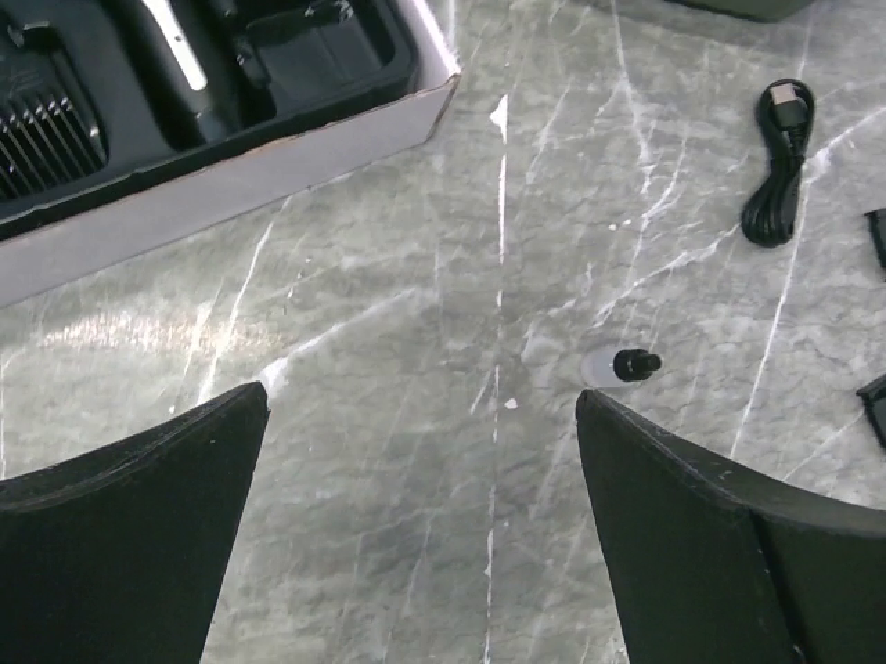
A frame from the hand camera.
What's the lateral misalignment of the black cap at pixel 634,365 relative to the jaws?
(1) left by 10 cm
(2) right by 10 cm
(2) right by 10 cm
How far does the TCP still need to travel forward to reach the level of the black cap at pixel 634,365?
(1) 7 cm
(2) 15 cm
(1) 7 cm
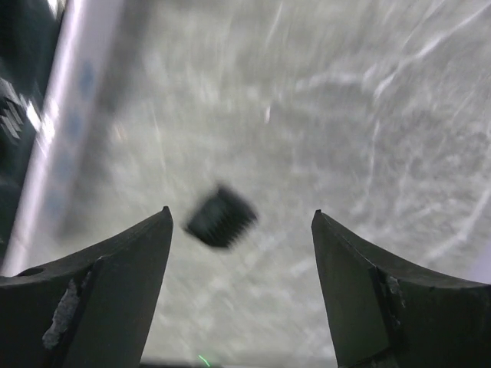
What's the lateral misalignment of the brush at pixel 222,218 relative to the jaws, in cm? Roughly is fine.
left by 2 cm
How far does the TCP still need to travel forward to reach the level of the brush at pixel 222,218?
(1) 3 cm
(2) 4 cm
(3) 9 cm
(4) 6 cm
(4) 6 cm
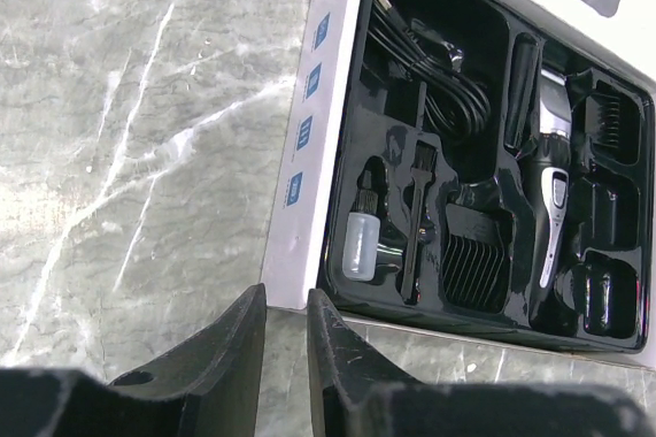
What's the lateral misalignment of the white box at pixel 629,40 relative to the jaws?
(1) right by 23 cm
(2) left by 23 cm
(1) right by 23 cm
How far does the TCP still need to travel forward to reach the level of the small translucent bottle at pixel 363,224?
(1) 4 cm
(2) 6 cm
(2) 6 cm
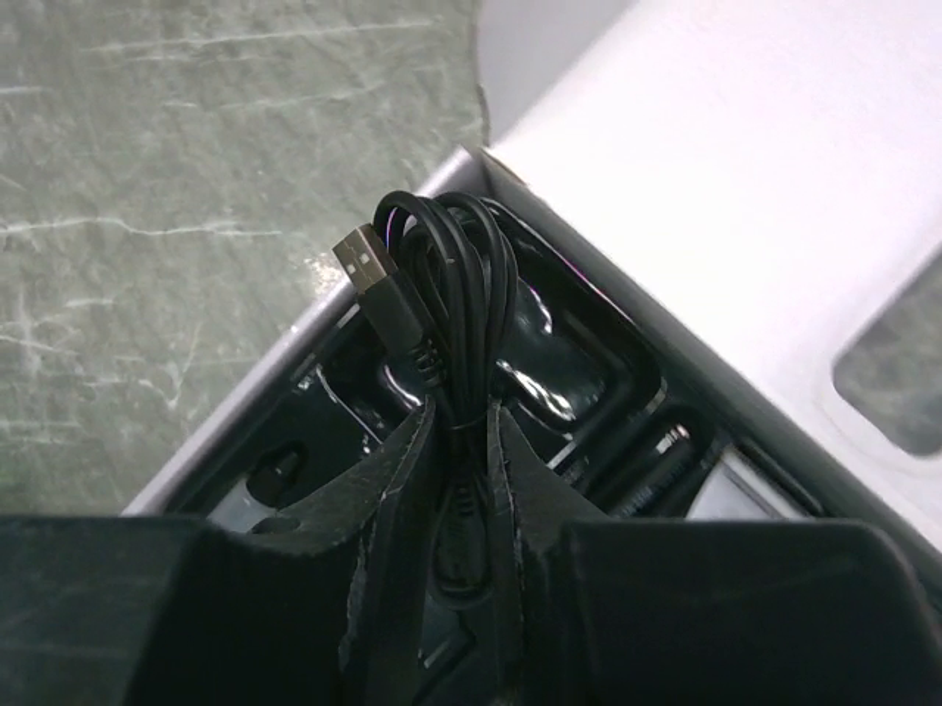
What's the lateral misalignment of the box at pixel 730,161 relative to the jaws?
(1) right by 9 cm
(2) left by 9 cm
(1) right by 9 cm
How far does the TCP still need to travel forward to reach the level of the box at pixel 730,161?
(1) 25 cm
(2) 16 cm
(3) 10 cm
(3) 10 cm
